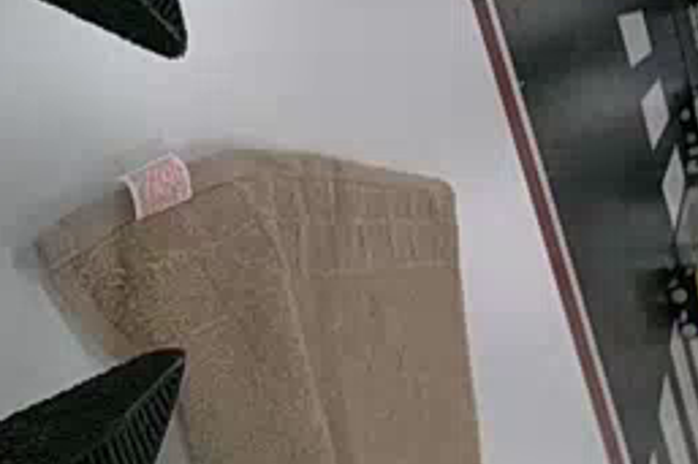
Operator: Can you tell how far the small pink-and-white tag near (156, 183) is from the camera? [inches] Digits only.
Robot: 10.6
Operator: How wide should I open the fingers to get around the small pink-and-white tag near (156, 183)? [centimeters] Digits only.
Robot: 2.8
